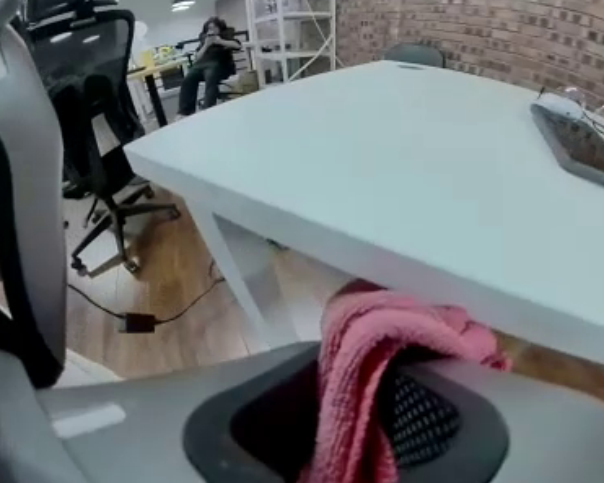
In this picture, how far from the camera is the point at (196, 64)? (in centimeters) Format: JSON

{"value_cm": 245.4}

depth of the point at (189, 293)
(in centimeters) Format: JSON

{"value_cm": 96.3}

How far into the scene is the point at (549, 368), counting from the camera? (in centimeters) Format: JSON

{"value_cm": 53.7}

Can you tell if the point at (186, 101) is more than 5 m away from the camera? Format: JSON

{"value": false}

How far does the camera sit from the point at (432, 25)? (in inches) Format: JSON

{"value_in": 44.8}

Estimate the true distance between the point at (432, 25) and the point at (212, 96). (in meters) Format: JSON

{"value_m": 2.332}

